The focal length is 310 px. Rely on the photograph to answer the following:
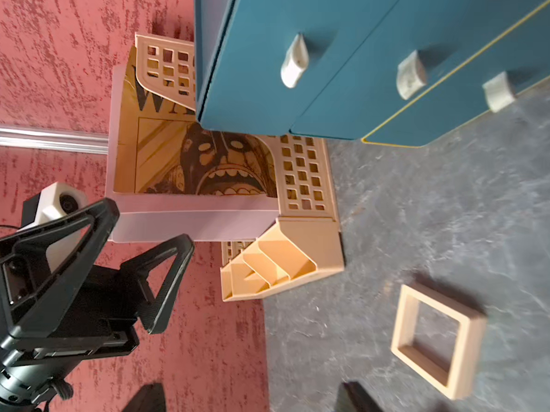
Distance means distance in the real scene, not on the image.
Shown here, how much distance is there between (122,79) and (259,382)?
0.643m

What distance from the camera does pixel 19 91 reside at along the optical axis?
543mm

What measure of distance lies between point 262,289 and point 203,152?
0.975 feet

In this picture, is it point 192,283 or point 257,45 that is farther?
point 192,283

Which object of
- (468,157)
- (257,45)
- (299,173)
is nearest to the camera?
(257,45)

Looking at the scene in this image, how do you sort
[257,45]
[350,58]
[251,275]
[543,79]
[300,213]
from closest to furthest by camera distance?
[257,45] → [350,58] → [543,79] → [300,213] → [251,275]

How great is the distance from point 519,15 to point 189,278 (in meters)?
0.676

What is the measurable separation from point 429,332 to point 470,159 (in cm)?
15.3

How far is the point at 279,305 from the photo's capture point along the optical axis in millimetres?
618

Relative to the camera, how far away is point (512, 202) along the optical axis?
0.831ft

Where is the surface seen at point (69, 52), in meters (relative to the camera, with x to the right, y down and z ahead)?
(-0.332, -0.229, 0.481)

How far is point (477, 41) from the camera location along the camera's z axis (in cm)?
19.6

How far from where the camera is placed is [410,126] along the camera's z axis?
0.930 ft

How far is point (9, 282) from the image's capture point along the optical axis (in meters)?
0.166

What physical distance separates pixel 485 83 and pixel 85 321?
0.318 meters

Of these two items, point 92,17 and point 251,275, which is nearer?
point 92,17

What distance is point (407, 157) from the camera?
347mm

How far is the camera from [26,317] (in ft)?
0.504

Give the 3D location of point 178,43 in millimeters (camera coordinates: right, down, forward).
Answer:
(-143, -219, 453)

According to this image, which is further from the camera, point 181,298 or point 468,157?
point 181,298

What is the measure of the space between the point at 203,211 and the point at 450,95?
273mm

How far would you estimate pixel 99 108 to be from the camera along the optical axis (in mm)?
613

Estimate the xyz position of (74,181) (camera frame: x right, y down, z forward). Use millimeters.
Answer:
(-457, -52, 668)
